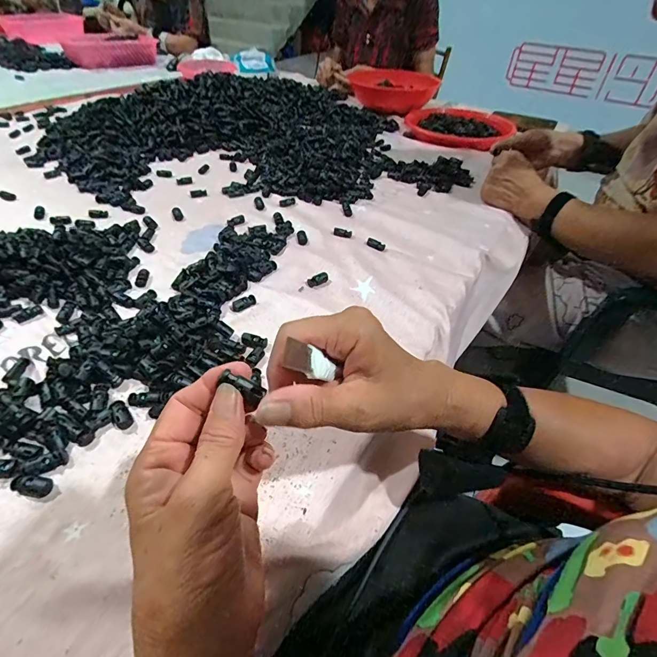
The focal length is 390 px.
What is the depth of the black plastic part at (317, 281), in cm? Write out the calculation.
Endpoints: (306, 284), (328, 275)
Actual span ≈ 3.1 cm
Span in pixels = √((328 - 306)² + (284 - 275)²) = 24 px
Distance from the camera = focal length × actual span / span in pixels = 390 × 3.1 / 24 = 50.4 cm
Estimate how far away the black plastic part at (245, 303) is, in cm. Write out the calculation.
Endpoints: (230, 309), (255, 297)
Actual span ≈ 3.3 cm
Span in pixels = √((255 - 230)² + (309 - 297)²) = 28 px
Distance from the camera = focal length × actual span / span in pixels = 390 × 3.3 / 28 = 46.0 cm
